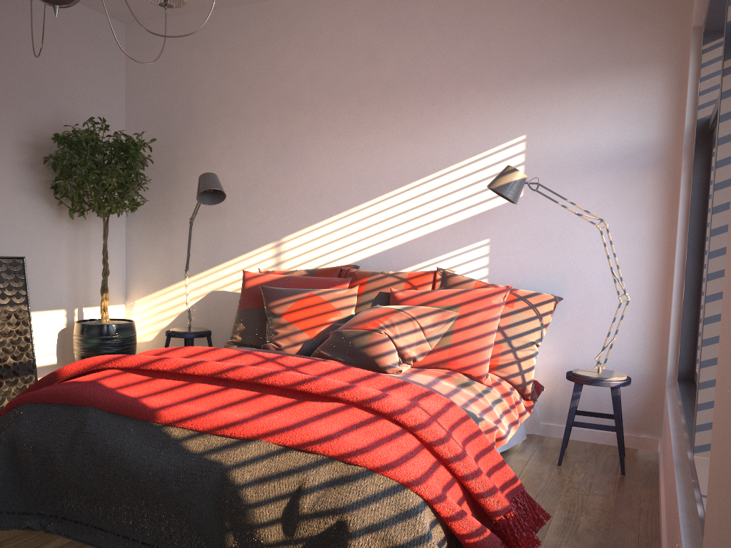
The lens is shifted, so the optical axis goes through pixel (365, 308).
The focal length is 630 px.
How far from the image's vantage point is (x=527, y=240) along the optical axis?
3.94 m

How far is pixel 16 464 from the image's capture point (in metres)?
2.50

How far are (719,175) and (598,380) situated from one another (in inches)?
60.0

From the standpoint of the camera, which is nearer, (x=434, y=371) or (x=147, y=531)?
(x=147, y=531)

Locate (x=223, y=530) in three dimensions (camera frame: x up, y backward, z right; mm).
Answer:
(-753, -2145, -481)

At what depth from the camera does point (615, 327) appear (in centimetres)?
377

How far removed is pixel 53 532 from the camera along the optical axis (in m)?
2.41

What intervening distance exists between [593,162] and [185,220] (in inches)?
121

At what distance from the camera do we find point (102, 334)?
14.8ft

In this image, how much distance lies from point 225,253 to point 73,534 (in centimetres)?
282

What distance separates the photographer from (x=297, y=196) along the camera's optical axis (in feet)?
15.1

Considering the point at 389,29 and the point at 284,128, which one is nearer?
the point at 389,29

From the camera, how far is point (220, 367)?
2.51m

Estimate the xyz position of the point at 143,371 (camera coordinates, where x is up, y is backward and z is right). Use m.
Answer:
(-0.27, -2.76, -0.97)

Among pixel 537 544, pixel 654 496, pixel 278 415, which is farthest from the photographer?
pixel 654 496

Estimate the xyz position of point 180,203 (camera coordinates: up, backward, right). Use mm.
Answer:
(845, -5046, -1473)

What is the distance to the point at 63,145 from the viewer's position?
4.36m

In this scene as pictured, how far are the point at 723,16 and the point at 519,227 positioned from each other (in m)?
1.49

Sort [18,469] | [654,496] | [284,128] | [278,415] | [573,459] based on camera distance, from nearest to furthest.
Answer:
[278,415] < [18,469] < [654,496] < [573,459] < [284,128]

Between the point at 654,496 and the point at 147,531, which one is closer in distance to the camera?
the point at 147,531

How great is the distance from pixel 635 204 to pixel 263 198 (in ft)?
8.42

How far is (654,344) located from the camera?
3684 millimetres

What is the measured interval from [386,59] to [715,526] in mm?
3889
